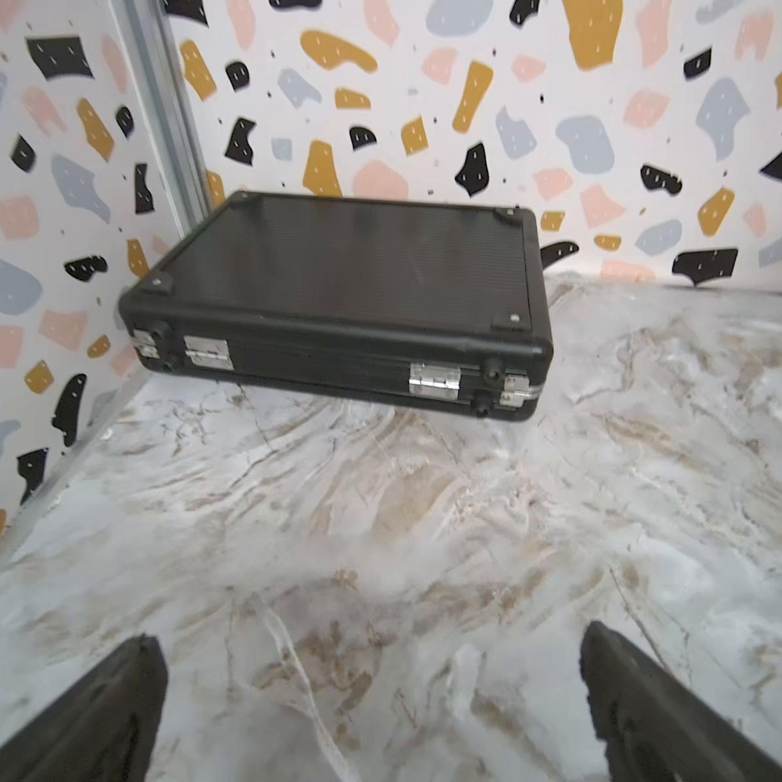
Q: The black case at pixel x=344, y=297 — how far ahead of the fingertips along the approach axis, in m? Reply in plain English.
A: Approximately 0.23 m.
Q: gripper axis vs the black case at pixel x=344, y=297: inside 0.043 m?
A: yes
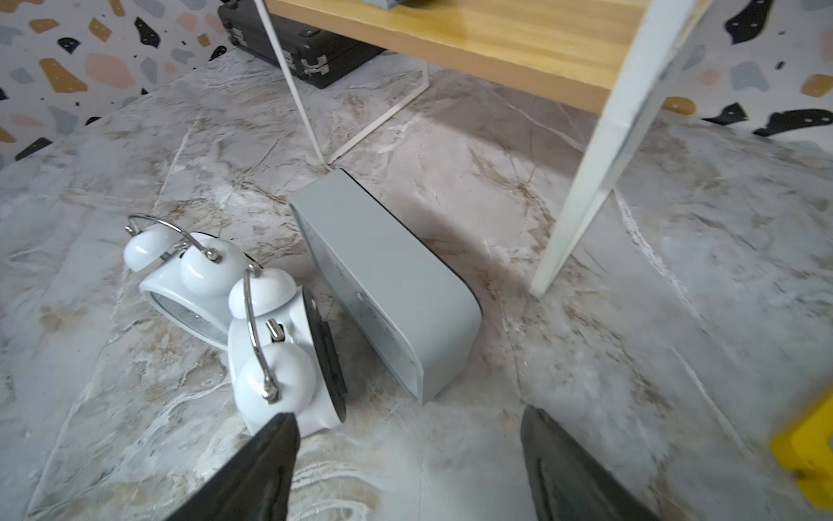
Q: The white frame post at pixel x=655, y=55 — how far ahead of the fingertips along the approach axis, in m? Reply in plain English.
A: Approximately 0.06 m.
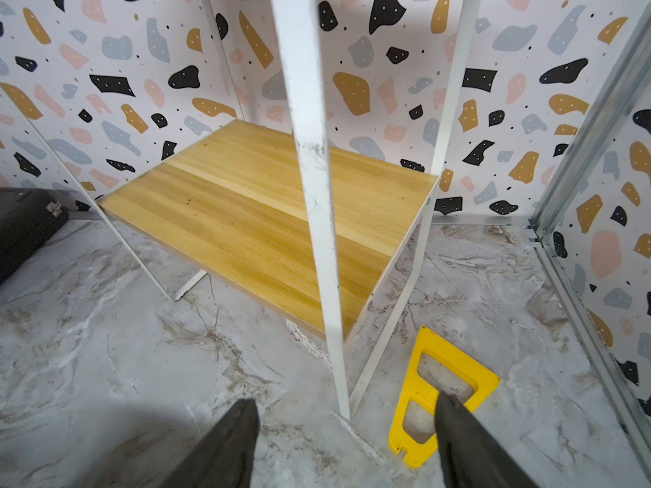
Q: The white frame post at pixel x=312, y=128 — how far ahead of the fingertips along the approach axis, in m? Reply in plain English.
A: Approximately 0.03 m.
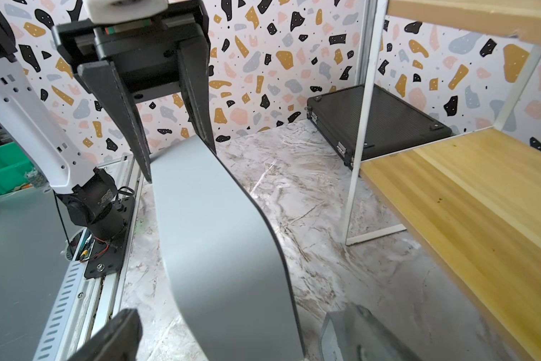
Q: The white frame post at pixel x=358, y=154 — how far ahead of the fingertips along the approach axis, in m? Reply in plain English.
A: Approximately 0.23 m.
